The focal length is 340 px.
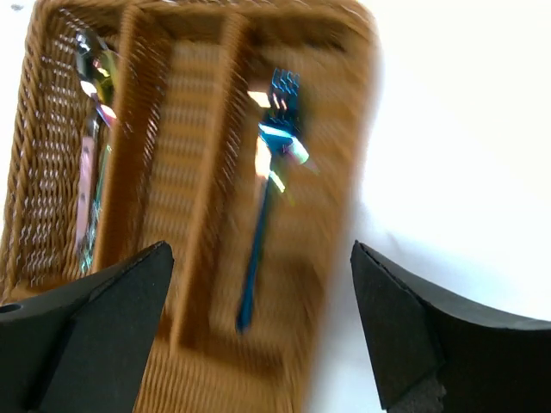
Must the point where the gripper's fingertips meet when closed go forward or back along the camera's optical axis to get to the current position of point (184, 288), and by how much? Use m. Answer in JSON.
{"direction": "forward", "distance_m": 0.104}

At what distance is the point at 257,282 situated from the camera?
0.291 m

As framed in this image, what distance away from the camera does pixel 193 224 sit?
0.814ft

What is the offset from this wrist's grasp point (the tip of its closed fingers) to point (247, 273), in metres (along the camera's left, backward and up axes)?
(0.018, -0.144, -0.037)

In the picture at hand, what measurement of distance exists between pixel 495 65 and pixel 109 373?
0.297 metres

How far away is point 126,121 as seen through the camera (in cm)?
27.4

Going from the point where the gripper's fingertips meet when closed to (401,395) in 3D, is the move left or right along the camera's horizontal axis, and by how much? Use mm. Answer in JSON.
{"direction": "right", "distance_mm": 41}

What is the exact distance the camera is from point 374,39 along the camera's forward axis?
211 mm

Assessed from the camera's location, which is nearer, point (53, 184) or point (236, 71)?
point (236, 71)

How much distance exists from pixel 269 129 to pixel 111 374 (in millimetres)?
215

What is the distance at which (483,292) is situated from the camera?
0.249m

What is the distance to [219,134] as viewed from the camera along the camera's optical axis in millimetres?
246

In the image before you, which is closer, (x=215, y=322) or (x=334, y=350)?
(x=334, y=350)

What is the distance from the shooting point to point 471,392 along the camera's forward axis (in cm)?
6.4

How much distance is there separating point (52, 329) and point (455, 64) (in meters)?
0.289

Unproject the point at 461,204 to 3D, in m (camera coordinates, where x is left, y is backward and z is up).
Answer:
(-0.139, -0.252, 0.005)

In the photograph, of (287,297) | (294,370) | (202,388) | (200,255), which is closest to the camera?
(294,370)

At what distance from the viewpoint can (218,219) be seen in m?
0.284

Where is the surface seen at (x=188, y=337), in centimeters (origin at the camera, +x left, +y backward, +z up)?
(7.0, -27.1, -10.2)

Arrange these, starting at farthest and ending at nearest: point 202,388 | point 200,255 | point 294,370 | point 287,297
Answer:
point 202,388, point 287,297, point 200,255, point 294,370

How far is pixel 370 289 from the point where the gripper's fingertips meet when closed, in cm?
5.1

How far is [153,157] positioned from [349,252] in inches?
7.71

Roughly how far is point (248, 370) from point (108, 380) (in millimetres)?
207

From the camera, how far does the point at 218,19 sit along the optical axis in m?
0.251

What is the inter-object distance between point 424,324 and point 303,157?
209 millimetres

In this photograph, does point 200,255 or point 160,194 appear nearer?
point 200,255

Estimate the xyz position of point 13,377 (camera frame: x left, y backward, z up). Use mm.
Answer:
(48, -61, -30)
